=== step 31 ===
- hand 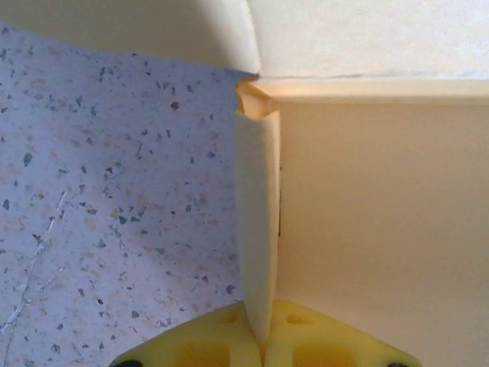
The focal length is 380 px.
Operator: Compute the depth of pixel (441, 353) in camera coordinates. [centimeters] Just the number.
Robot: 10.3
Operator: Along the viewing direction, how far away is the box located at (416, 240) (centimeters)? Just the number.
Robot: 9.8
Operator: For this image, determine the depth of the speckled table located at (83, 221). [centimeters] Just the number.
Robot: 12.6
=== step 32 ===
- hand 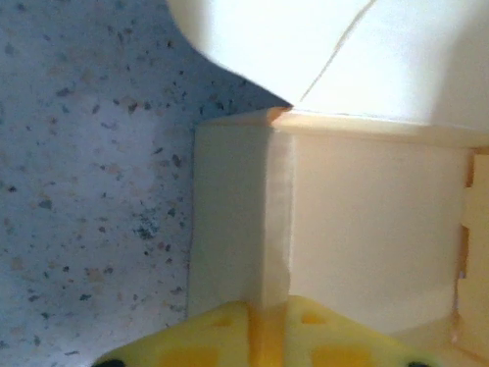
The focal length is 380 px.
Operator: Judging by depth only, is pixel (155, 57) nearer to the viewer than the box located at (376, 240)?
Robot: yep
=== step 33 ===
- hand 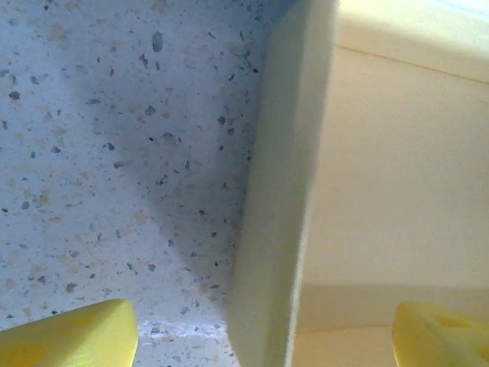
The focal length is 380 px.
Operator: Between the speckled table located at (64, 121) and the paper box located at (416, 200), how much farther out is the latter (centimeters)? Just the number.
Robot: 3.6
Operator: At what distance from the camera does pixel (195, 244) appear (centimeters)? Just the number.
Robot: 12.5
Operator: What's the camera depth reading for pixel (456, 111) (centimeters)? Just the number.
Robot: 14.3
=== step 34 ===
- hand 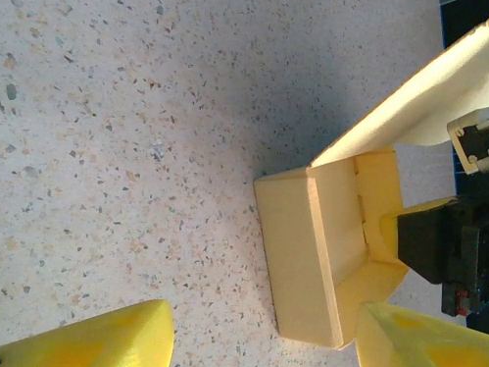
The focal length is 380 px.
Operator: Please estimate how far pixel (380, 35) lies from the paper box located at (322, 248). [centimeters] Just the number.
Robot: 32.7
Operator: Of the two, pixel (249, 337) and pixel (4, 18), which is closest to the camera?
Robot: pixel (4, 18)
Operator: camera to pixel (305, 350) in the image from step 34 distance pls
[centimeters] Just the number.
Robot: 26.3
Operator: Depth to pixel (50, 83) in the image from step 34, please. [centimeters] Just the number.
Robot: 14.6
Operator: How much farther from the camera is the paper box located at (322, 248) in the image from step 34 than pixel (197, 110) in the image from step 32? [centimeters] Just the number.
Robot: 9.6
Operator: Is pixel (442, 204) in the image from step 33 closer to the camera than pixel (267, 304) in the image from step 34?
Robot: yep
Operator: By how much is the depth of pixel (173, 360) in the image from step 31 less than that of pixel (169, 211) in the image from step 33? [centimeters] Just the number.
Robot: 5.6
